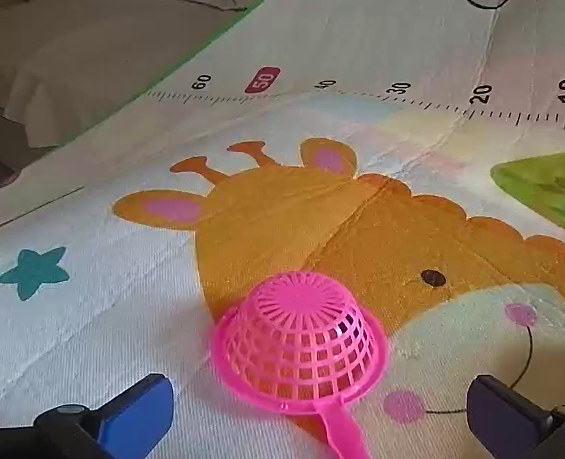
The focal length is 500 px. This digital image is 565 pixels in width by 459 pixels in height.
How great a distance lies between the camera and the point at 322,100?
1.701 feet

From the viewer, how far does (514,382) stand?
21.4 centimetres

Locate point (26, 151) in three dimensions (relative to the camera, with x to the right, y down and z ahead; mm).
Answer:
(-665, -208, 1195)

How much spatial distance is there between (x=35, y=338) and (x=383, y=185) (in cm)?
24.4

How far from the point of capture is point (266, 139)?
1.298 ft

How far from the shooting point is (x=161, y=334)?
0.238 metres

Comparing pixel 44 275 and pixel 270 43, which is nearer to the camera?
pixel 44 275

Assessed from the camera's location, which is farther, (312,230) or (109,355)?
(312,230)

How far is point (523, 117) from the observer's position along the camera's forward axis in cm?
45.0

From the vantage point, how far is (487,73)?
20.05 inches

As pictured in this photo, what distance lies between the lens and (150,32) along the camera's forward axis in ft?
3.489

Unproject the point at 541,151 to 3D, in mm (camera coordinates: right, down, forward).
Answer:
(231, -72, 412)

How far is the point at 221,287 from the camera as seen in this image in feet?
0.868

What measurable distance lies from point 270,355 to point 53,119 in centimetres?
89.1

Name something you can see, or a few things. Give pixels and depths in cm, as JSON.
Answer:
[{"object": "play mat", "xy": [37, 345], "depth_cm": 22.6}, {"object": "pink strainer", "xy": [300, 342], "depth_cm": 20.3}]

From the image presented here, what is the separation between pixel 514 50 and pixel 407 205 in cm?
29.5

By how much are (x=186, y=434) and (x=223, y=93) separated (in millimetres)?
558
